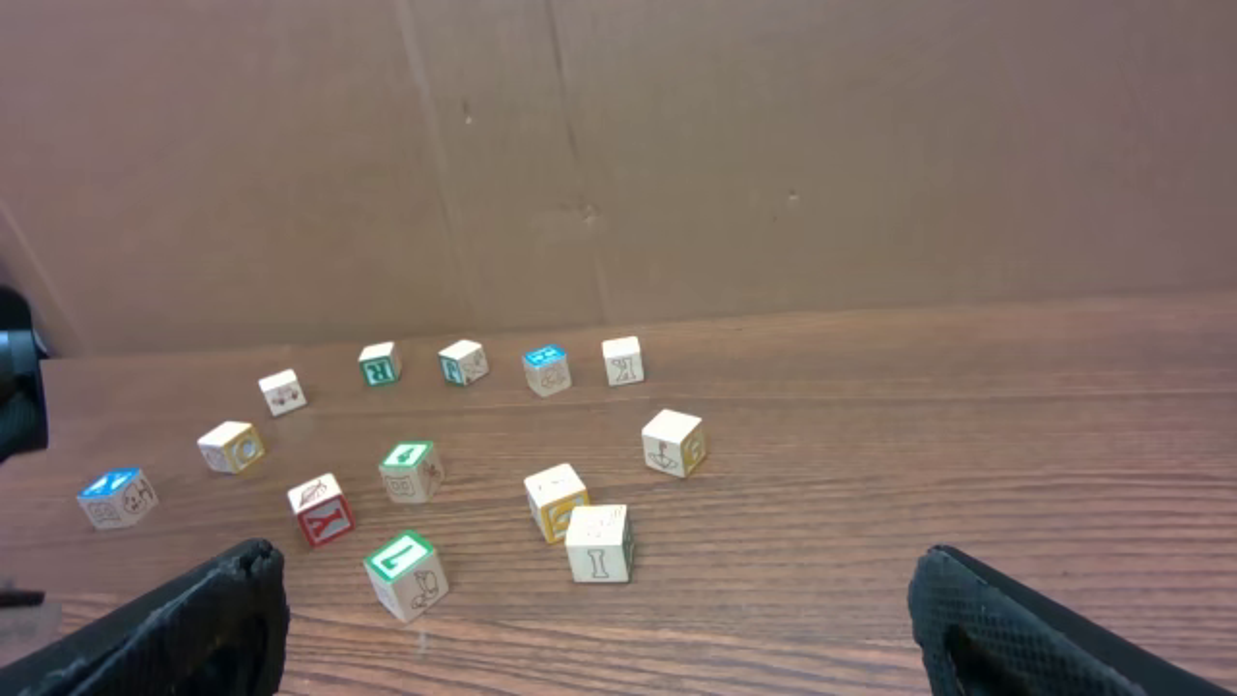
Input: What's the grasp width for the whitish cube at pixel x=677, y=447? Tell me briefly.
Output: 4.1 centimeters
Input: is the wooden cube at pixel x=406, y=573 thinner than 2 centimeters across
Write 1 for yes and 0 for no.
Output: 0
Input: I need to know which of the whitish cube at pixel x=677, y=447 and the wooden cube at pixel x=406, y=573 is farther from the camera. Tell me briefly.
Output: My answer is the whitish cube.
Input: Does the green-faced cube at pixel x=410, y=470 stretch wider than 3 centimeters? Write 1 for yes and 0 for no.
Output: 1
